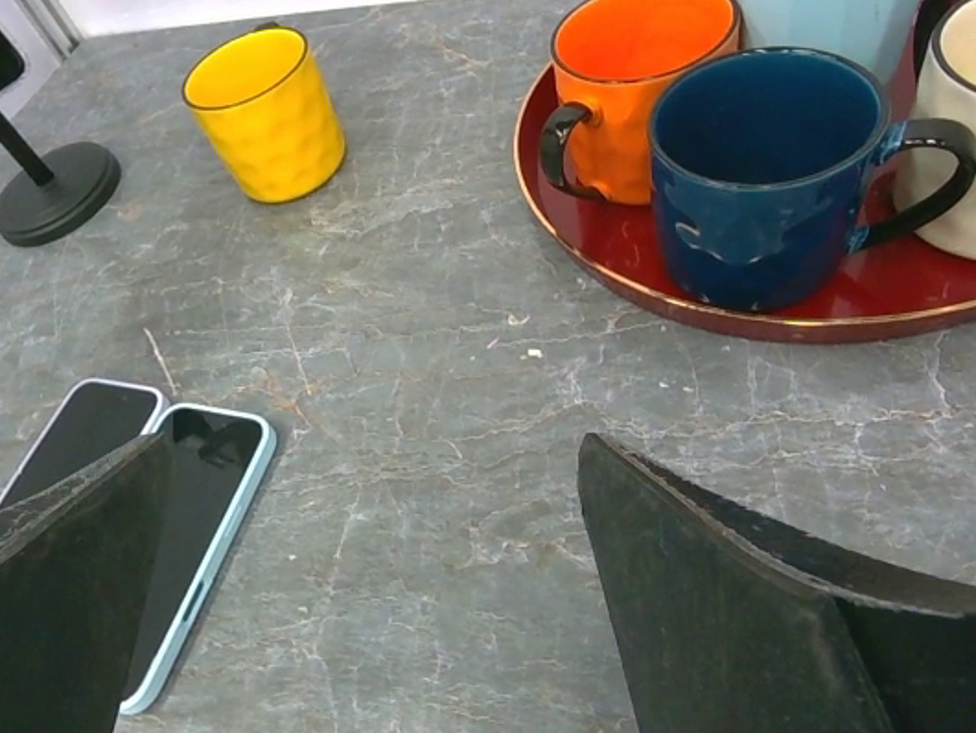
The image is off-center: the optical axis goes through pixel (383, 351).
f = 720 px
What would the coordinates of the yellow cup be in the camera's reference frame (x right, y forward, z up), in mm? -75, 434, 154
